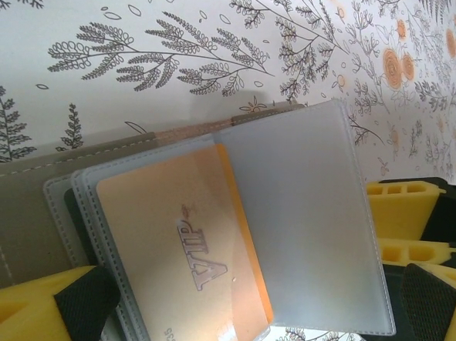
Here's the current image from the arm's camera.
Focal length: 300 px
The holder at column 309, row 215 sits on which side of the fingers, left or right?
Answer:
right
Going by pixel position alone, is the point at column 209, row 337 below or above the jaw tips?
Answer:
below
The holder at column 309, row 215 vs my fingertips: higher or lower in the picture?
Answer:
higher
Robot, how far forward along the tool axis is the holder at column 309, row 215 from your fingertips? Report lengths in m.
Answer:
0.029
